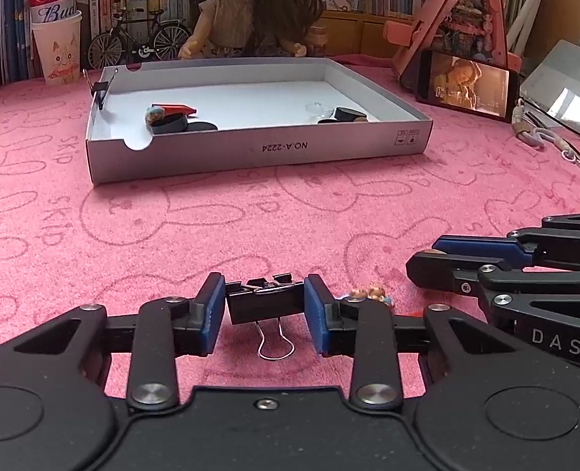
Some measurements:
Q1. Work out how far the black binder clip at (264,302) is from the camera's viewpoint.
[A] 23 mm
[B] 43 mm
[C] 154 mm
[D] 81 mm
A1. C

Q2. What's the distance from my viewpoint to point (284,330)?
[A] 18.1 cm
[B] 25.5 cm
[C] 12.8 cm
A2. A

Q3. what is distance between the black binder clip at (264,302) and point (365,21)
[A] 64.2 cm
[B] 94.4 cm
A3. A

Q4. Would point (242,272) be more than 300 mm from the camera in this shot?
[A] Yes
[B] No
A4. B

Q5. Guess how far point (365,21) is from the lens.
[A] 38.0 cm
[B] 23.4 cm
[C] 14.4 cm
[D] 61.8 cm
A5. D

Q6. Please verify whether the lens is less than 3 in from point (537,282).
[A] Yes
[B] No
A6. B

